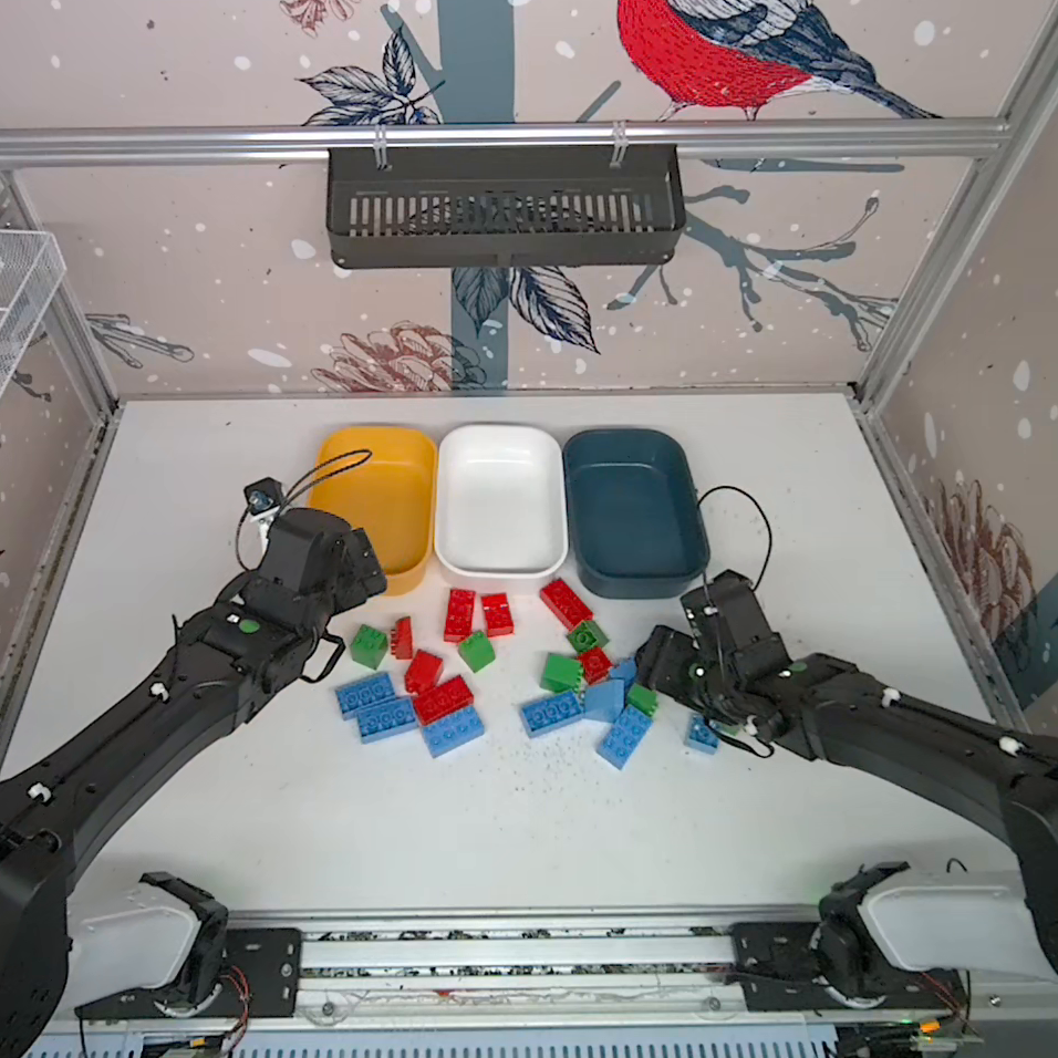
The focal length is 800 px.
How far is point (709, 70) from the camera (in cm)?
92.0
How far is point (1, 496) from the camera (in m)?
1.022
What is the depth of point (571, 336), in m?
1.213
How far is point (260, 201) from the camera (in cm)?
102.5
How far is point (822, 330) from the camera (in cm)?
120.1
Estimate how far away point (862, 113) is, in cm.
94.9
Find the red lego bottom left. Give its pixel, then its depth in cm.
(450, 696), 90.8 cm
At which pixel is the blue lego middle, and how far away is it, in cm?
(543, 715), 89.2 cm
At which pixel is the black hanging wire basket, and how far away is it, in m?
(412, 207), 1.082 m
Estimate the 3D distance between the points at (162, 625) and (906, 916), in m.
0.809
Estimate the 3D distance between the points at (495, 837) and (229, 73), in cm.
88.1
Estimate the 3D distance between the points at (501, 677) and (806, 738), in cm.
38.0
